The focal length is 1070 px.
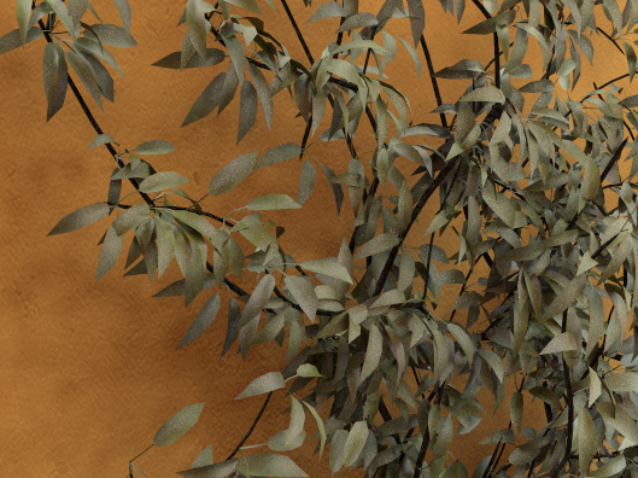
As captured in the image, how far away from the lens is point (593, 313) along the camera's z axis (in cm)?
133

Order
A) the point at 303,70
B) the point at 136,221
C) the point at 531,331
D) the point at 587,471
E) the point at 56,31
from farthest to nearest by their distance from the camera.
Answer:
the point at 587,471 → the point at 531,331 → the point at 56,31 → the point at 303,70 → the point at 136,221

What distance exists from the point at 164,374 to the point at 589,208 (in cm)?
70

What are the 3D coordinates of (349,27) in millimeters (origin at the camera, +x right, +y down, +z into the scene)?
(40, -284, 1423)

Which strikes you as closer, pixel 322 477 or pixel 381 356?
pixel 381 356

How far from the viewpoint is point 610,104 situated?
1659 millimetres

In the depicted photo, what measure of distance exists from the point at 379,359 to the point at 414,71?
64 centimetres

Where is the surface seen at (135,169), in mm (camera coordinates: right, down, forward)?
(-230, -89, 1380)

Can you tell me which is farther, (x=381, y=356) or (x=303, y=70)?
(x=381, y=356)

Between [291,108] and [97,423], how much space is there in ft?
1.81

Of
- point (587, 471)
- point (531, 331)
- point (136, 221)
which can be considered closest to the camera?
point (136, 221)

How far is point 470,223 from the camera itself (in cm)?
150

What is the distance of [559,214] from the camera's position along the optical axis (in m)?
1.64

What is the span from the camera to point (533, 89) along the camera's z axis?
1678 millimetres

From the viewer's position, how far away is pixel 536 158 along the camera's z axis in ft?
5.03

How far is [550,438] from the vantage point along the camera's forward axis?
165 cm

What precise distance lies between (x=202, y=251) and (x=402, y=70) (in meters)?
0.67

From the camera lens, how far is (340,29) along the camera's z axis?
1.42 m

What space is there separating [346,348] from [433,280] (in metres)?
0.21

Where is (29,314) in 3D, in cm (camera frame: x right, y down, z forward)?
(-39, 10, 149)

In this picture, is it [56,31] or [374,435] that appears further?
[374,435]

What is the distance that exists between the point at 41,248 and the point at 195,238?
12.8 inches

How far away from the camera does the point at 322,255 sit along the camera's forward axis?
1.74 metres
